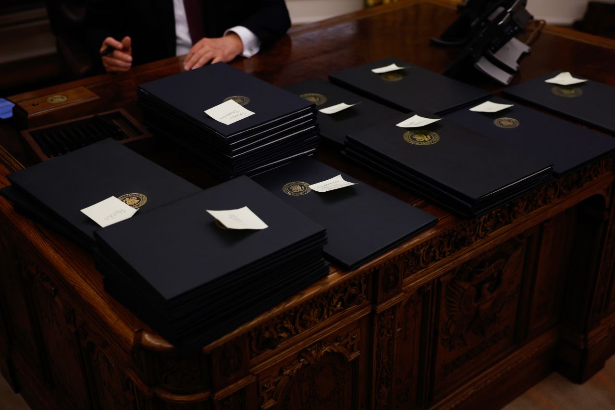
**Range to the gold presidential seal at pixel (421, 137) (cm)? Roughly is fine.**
202 cm

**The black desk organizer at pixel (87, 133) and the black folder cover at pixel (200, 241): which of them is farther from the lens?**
the black desk organizer

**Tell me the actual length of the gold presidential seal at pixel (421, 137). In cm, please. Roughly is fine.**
7 cm

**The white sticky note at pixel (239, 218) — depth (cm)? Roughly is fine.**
164 cm

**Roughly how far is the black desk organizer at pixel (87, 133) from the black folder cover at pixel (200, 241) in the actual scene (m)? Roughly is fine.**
0.62 m

